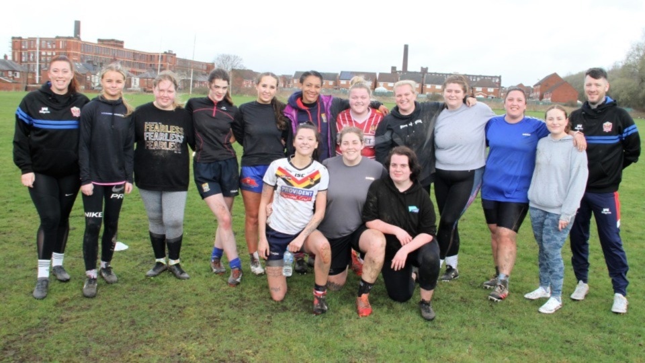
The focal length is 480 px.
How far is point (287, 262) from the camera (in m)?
5.457
